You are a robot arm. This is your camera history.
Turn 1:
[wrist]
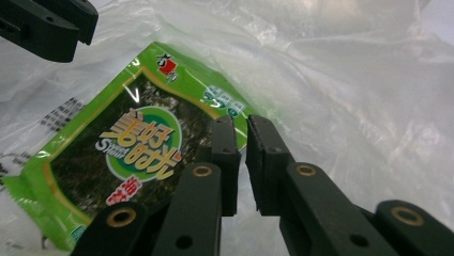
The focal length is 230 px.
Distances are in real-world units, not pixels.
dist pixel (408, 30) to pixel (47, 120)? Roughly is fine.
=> 0.28 meters
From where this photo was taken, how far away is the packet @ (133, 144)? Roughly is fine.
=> 0.15 meters
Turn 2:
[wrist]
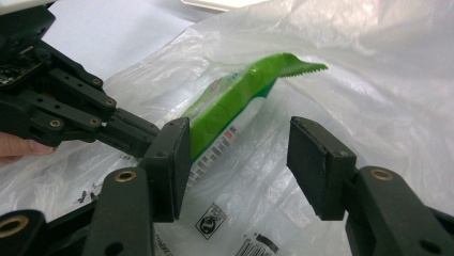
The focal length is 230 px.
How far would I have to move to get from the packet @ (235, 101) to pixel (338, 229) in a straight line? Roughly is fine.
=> 0.10 meters
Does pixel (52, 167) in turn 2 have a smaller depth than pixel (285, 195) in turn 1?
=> no
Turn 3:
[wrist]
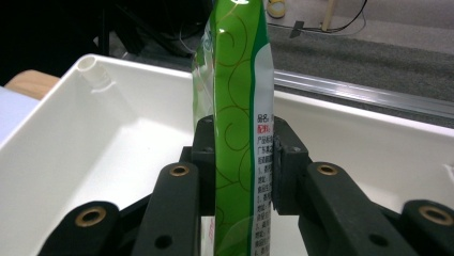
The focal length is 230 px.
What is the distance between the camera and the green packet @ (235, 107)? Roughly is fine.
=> 0.07 meters
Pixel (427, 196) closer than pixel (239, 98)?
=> no
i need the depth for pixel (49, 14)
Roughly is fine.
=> 1.02 meters
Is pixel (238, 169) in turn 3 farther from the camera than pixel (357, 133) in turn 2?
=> no
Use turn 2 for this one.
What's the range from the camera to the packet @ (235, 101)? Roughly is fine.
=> 0.14 meters
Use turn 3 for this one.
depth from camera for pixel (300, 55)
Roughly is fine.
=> 1.20 meters
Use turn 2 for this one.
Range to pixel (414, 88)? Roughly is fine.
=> 0.16 meters
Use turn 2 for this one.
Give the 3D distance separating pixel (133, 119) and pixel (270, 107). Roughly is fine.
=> 0.11 meters
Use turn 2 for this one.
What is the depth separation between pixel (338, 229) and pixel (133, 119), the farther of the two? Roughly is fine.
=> 0.05 meters
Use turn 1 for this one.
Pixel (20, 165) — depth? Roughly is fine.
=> 0.16 meters
